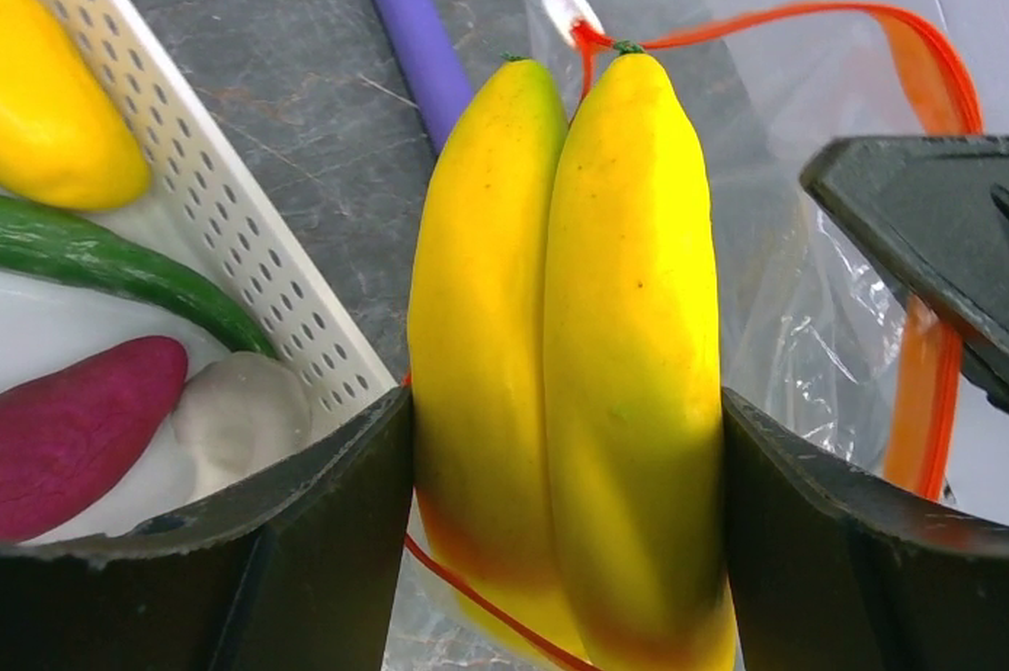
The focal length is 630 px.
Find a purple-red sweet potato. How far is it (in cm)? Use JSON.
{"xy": [48, 440], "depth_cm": 20.8}
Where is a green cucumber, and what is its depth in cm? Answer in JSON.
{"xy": [13, 236], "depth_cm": 23.1}
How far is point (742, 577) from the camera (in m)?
0.120
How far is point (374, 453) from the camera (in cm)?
11.1
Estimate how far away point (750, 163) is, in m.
0.592
